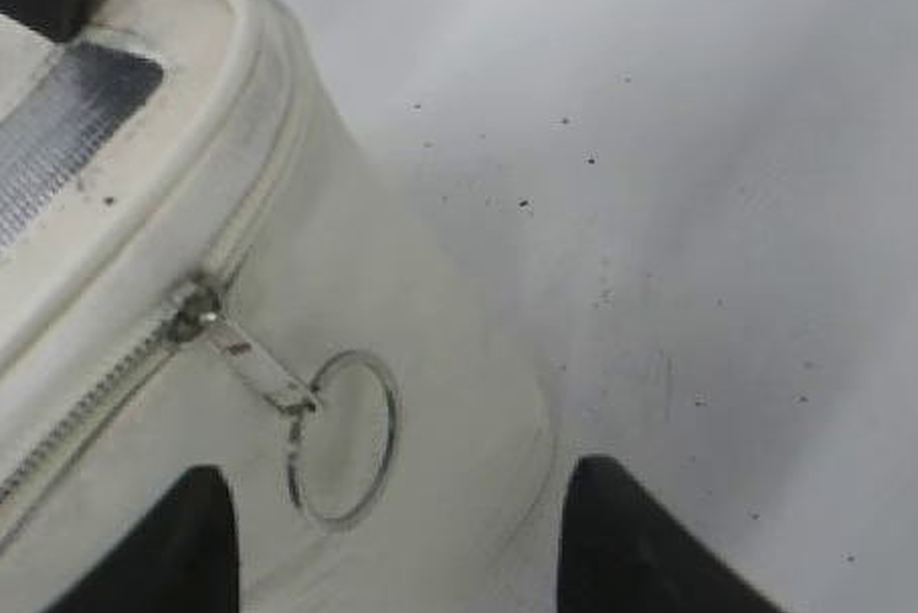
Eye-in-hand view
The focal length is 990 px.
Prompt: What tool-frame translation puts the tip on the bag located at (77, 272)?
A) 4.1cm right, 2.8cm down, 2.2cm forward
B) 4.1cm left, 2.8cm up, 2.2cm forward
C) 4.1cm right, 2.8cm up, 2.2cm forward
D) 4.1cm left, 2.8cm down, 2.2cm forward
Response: B) 4.1cm left, 2.8cm up, 2.2cm forward

